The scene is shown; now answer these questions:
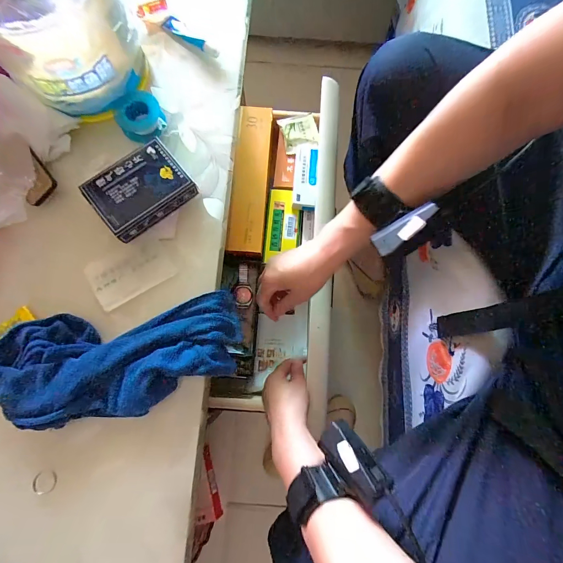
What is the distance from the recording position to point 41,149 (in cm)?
35.7

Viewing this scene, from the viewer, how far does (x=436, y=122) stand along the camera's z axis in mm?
282

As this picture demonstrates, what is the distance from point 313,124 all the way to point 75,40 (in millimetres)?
396

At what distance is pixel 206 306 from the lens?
334mm

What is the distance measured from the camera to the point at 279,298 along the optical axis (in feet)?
1.352

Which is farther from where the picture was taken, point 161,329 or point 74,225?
point 74,225

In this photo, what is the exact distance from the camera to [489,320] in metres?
0.382

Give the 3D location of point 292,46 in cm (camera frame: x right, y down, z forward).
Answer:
(3.2, -69.0, 91.9)

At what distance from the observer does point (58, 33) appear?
0.280 meters

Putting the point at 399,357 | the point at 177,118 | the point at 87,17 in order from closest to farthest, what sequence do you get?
1. the point at 87,17
2. the point at 177,118
3. the point at 399,357

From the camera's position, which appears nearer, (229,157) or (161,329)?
(161,329)

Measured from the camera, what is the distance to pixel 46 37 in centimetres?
27.8

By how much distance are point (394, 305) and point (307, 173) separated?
30.3 centimetres

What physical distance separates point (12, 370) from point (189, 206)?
23.5 cm

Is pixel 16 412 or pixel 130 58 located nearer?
pixel 16 412

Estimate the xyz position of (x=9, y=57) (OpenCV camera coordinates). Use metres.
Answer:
(-0.252, -0.208, 0.289)

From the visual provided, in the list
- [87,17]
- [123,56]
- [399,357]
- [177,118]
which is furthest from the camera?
[399,357]

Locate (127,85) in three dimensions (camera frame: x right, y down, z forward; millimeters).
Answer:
(-173, -220, 351)

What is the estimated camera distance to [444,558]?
257 millimetres

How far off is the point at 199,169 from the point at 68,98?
0.153 metres

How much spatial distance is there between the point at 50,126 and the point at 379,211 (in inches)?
14.88

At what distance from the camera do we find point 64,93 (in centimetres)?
33.1
